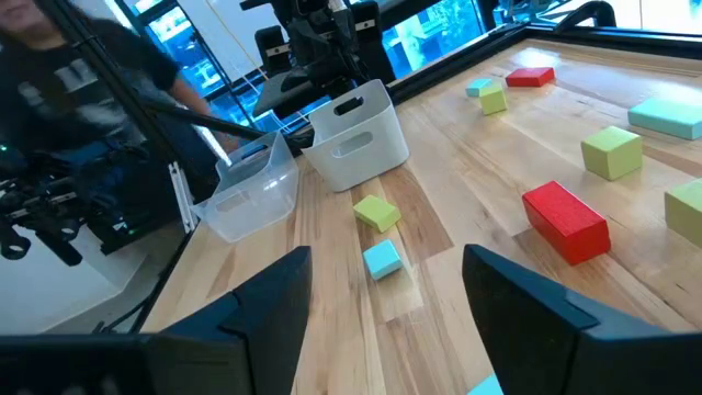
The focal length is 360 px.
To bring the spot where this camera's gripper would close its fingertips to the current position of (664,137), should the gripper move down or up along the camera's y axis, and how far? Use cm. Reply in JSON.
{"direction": "up", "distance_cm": 7.3}

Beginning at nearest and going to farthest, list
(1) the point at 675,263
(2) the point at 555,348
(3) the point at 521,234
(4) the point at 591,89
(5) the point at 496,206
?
1. (2) the point at 555,348
2. (1) the point at 675,263
3. (3) the point at 521,234
4. (5) the point at 496,206
5. (4) the point at 591,89

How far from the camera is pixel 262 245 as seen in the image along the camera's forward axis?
0.502m

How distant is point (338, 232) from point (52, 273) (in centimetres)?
332.7

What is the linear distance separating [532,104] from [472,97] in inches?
5.00

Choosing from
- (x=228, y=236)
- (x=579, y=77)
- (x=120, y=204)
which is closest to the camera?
(x=579, y=77)

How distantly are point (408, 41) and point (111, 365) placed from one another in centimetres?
345.7

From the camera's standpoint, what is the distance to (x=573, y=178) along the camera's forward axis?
0.332m

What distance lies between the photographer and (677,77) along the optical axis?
0.378 metres

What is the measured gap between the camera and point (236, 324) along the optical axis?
0.061 metres

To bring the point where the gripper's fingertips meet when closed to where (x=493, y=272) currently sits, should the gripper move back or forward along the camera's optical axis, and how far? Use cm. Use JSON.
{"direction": "back", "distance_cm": 2.4}

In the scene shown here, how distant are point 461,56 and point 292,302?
769 mm

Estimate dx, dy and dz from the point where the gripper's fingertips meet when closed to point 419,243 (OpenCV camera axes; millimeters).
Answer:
(51, 27, 247)

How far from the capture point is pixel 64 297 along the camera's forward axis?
9.144ft

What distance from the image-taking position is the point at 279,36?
0.501m

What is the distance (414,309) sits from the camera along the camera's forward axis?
0.967ft

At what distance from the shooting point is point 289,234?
1.620ft

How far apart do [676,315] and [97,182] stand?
3.280 ft

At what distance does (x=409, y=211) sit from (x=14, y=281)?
3.435 m

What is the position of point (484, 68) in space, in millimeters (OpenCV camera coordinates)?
(237, -243, 667)

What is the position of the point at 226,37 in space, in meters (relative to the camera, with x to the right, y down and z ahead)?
(-1.075, -1.305, 2.888)

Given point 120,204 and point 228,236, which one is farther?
point 120,204

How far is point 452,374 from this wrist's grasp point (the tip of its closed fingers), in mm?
172

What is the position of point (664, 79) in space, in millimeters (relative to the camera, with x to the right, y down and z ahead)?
(336, -130, 387)

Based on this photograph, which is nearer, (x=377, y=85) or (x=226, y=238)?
(x=226, y=238)

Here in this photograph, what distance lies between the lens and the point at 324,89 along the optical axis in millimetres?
679

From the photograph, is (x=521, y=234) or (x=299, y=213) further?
(x=299, y=213)
